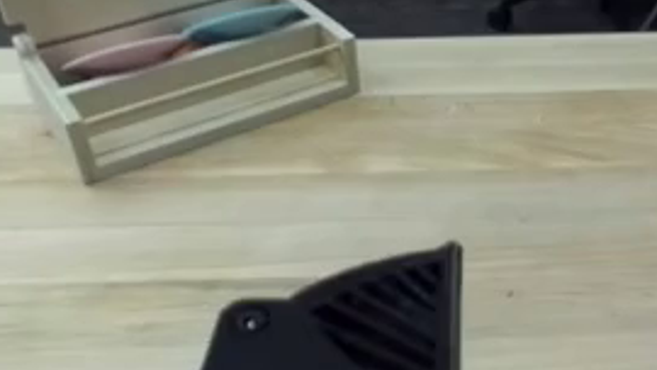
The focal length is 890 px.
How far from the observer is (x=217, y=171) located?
55.4cm

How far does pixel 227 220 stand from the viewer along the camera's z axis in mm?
512

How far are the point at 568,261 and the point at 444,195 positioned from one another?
0.292 feet

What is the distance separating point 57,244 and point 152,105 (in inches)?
4.34

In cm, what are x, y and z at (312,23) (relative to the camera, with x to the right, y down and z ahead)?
(-0.9, -11.1, 61.5)

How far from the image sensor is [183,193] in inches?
21.17

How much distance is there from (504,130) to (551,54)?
0.11 m

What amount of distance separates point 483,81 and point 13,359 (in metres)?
0.34

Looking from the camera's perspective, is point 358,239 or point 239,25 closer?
point 358,239

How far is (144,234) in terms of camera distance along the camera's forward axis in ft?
1.67

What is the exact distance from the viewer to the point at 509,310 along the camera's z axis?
422 millimetres

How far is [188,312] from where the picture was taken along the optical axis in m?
0.45

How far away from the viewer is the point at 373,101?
0.60 metres

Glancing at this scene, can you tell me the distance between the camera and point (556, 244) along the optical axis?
0.46 metres

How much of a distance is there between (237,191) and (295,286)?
9.7cm

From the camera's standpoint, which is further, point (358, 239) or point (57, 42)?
point (57, 42)

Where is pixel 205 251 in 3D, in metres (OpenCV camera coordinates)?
(-0.064, 0.036, 0.489)

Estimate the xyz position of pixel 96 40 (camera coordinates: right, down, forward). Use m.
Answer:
(-0.154, -0.098, 0.632)

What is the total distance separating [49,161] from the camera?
58.6 cm

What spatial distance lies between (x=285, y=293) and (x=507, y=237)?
120mm
